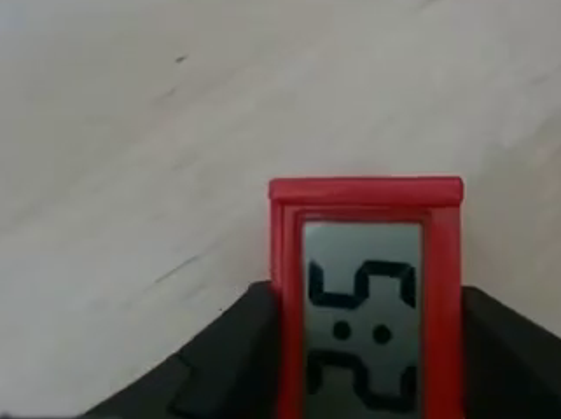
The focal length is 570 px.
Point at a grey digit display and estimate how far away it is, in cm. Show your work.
Pixel: (362, 257)
Edges: (304, 355), (420, 355)
Apparent size = 420 − 304 = 116 px
Actual size ≈ 2.0 cm
Distance = focal length × actual size ÷ apparent size = 570 × 2.0 ÷ 116 = 9.8 cm
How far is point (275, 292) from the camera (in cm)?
9.9
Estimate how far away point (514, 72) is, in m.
0.118
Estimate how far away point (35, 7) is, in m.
0.119
